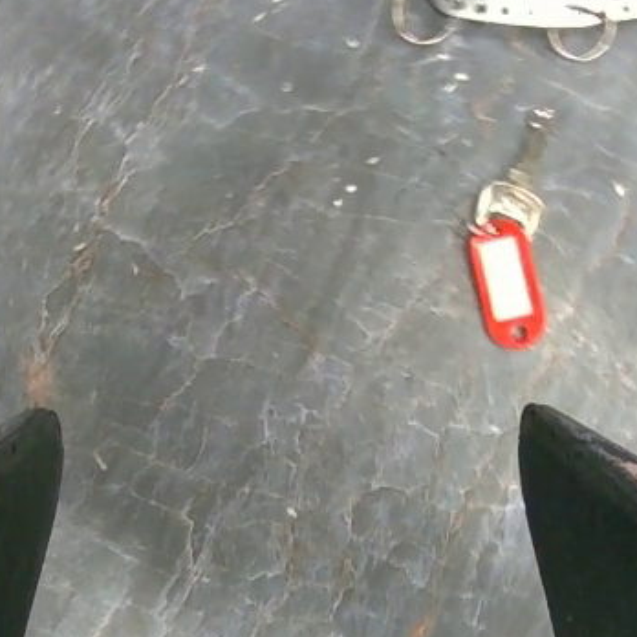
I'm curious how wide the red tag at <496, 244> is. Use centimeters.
I'd put it at 2 cm.
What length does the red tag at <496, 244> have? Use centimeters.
5 cm end to end.
